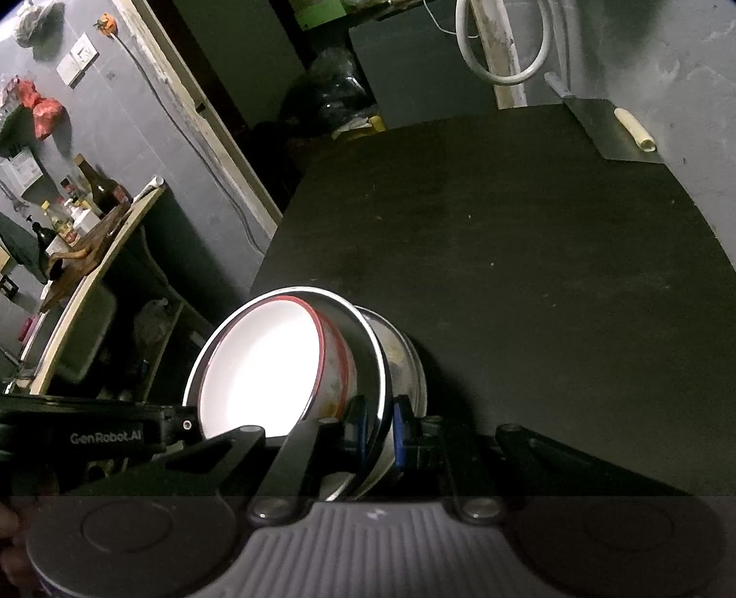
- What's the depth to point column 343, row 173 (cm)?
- 48.4 centimetres
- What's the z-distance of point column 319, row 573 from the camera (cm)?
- 3.8 centimetres
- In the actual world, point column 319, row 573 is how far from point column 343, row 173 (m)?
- 0.496 metres
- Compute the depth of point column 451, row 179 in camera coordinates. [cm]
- 38.5 centimetres
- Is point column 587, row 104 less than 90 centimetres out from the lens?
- yep
